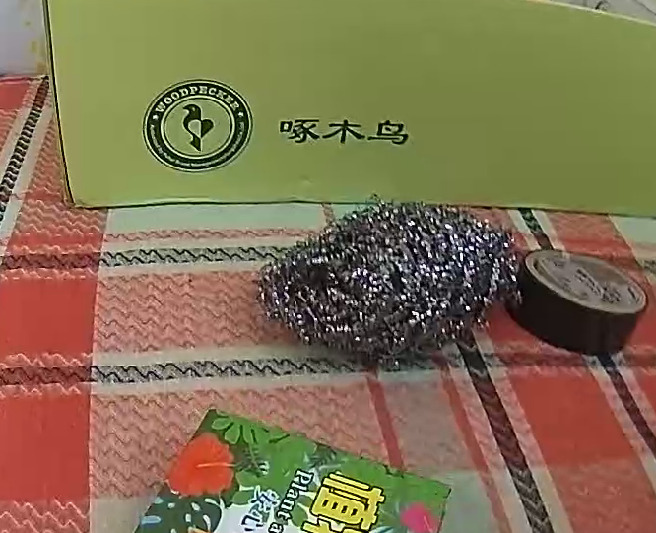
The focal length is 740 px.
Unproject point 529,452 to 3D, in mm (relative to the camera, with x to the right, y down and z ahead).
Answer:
(57, 50, 194)

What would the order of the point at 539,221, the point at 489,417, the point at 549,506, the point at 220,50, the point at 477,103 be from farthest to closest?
the point at 539,221
the point at 477,103
the point at 220,50
the point at 489,417
the point at 549,506

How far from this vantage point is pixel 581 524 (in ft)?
0.58

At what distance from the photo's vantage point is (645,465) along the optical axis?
197mm

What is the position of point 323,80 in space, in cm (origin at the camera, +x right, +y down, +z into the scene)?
(-0.1, -6.2, 24.0)

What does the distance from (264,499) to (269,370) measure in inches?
2.61

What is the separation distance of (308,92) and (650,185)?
0.15 meters

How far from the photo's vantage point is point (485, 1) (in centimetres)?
22.8

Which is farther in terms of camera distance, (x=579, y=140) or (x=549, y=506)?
(x=579, y=140)

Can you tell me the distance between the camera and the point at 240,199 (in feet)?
0.87

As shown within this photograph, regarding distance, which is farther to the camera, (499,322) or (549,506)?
(499,322)

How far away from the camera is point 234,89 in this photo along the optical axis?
0.772ft

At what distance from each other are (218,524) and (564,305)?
0.446 feet

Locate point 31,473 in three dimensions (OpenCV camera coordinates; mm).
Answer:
(-75, 50, 168)

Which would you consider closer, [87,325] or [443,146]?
[87,325]

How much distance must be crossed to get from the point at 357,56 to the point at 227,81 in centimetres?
4.3

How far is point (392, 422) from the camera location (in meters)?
0.20

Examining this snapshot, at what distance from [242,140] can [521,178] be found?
110 mm

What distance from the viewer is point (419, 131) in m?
0.26

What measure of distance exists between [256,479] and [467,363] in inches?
3.70

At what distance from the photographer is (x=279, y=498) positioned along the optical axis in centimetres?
14.2

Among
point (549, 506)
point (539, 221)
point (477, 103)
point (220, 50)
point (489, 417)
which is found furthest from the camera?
point (539, 221)

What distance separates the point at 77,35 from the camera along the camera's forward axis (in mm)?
213
